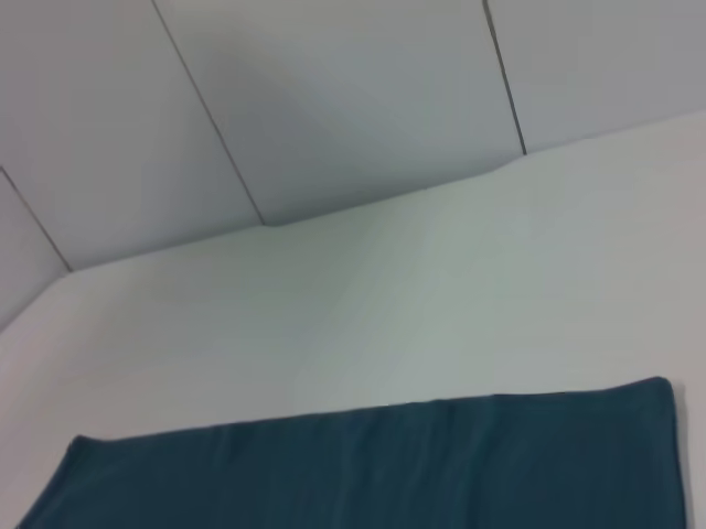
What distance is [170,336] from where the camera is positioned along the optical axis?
782 millimetres

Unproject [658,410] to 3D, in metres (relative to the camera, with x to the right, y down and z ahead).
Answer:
(0.188, 0.091, 0.425)

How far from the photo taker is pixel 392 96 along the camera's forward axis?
811mm

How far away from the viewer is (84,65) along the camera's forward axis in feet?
2.951

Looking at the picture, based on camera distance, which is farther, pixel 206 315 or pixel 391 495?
pixel 206 315

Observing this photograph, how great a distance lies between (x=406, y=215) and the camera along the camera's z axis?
81.5cm

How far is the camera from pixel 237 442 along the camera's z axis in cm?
56.1

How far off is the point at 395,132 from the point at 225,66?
0.230m

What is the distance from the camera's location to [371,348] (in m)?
0.604

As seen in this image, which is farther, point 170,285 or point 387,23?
point 170,285

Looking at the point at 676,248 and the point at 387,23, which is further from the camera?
the point at 387,23

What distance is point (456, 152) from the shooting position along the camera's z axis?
82.9 centimetres

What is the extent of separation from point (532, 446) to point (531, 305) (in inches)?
6.27

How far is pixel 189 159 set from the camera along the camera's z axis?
3.079 feet

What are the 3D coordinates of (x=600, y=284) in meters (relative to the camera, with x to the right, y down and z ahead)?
(0.199, 0.015, 0.557)

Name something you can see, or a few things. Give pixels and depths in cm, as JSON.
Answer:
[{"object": "table", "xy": [385, 298], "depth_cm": 67.0}, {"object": "shirt", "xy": [385, 464], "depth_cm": 47.4}]

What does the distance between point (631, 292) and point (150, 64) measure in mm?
657
